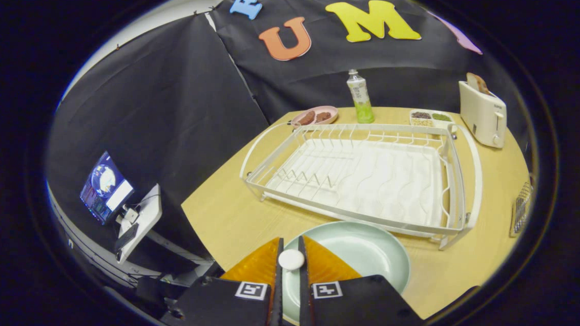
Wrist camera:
Q1. Which one's nearer, point (x=273, y=250) or point (x=354, y=78)?
A1. point (x=273, y=250)

Q2. Distance, point (x=418, y=99) to the green bottle seen at (x=360, y=97), in cm? Just the number.
A2. 34.2

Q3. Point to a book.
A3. no book visible

Q4. Is there a pale green plate in view?
A4. yes

Q5. Find the distance between the wooden table seen at (x=227, y=215) and the camera. (Unit: cm) Just the number.
A5. 34.9

Q6. Let me know the depth of point (x=391, y=97). (Unit: cm) Just the number.
A6. 57.5

